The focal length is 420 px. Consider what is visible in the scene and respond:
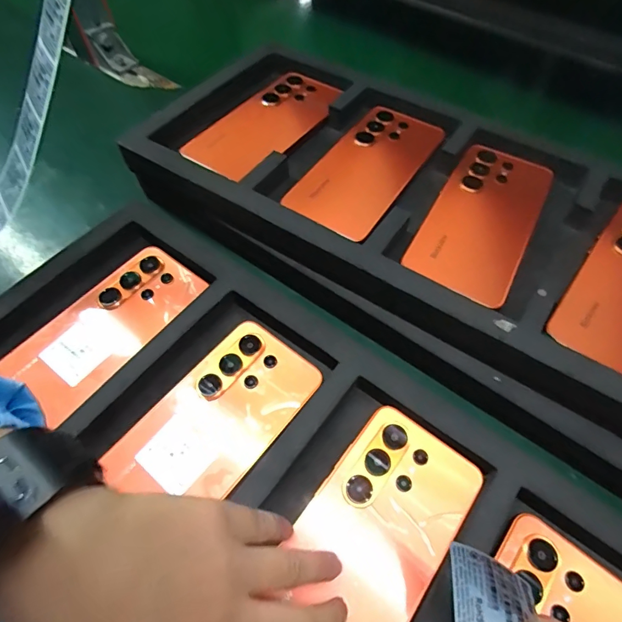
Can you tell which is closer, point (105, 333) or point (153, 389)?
point (153, 389)

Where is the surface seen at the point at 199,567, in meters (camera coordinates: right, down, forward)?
(-0.045, 0.104, 0.170)

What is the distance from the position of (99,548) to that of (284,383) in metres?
0.154

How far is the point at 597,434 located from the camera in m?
0.265

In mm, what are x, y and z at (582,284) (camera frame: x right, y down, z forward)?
(194, -19, 299)

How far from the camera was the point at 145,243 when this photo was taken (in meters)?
0.356

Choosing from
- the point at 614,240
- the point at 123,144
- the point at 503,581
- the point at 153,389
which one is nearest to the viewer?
the point at 503,581

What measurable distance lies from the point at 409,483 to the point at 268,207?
0.716 feet

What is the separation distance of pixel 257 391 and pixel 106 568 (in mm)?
146

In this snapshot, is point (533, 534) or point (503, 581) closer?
point (503, 581)

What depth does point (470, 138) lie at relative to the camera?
0.376 meters

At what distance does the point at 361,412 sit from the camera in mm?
285

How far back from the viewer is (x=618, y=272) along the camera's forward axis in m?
0.307

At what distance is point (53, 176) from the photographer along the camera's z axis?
0.420m

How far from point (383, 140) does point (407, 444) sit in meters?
0.272

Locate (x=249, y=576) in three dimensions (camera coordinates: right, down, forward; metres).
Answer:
(-0.026, 0.114, 0.181)

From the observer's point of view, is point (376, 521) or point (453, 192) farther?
point (453, 192)

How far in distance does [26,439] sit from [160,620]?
8.6 cm

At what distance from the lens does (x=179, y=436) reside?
10.76 inches

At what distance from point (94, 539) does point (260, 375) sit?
0.153m

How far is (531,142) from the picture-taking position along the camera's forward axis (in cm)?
37.5

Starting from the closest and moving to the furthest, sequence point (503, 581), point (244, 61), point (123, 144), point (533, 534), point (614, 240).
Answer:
point (503, 581) → point (533, 534) → point (614, 240) → point (123, 144) → point (244, 61)

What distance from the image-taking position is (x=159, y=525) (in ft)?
0.563
